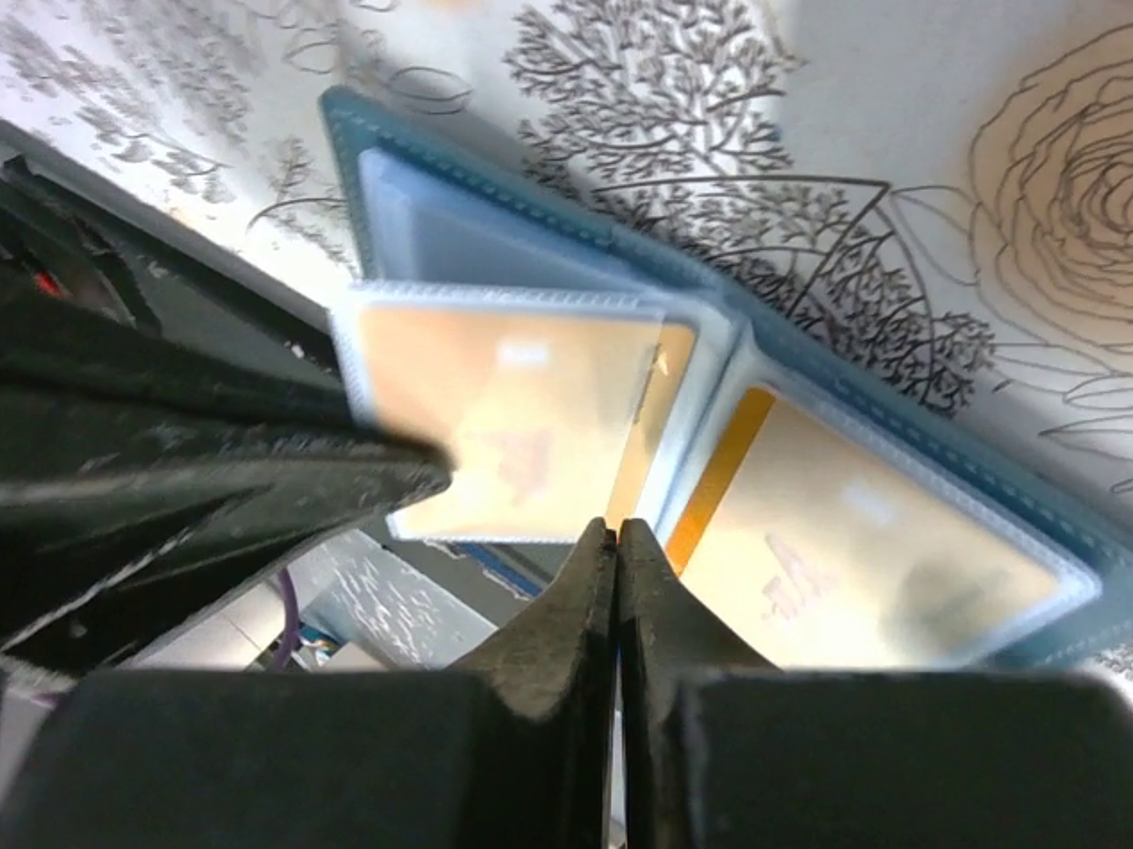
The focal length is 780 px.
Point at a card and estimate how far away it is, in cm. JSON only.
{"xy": [855, 576], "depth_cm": 14.1}
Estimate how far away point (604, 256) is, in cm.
12.7
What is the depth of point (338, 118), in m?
0.14
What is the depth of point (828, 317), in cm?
11.6
